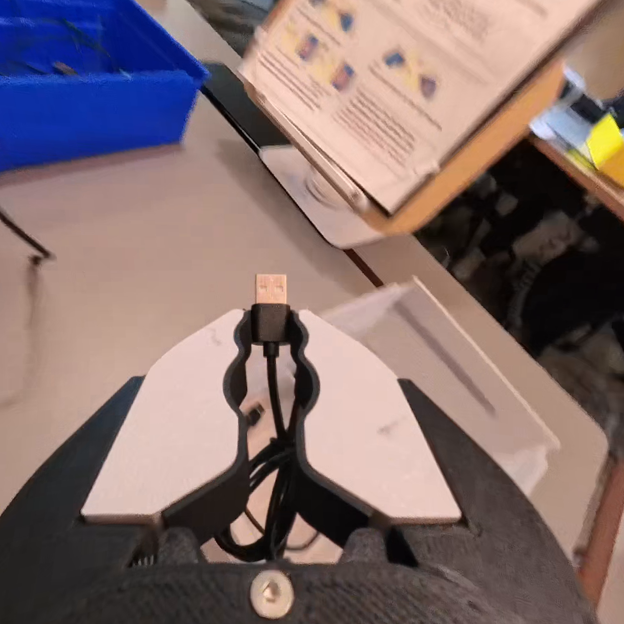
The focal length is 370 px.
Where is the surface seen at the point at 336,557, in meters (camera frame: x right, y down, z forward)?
(0.018, 0.214, 0.306)

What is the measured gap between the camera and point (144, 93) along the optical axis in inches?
17.01

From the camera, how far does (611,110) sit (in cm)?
171.6

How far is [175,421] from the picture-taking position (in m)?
0.077

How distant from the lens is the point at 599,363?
219.5cm

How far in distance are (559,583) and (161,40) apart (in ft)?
2.127

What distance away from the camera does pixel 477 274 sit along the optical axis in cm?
214.5

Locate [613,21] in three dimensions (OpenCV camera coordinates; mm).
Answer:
(890, -868, 1301)

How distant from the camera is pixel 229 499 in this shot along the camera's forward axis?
0.222 feet

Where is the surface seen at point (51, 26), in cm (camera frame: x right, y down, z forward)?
(-35.1, -37.7, 47.8)

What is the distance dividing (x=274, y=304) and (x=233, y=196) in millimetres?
439

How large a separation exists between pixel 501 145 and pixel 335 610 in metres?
0.478

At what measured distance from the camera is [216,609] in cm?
4.4

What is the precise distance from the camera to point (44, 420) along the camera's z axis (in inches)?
10.29

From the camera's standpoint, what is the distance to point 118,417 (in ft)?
0.251
